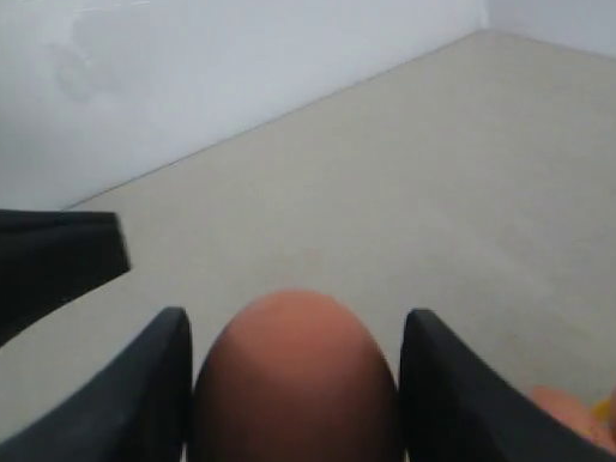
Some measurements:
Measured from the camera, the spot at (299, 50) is 70.6 centimeters away.
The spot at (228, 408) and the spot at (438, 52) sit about 76.6 centimeters from each other.
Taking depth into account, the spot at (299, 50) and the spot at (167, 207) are 25.2 centimeters apart.
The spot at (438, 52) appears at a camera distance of 79.2 centimeters.
